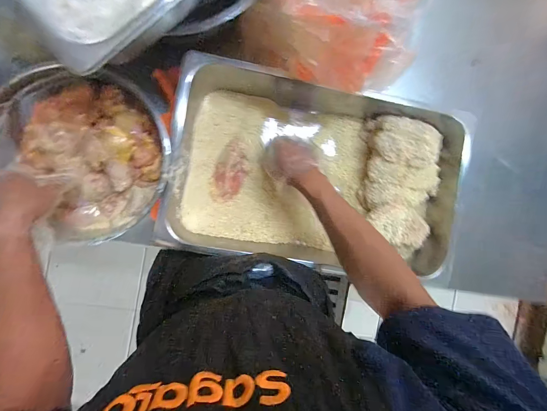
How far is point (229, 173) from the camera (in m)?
0.548
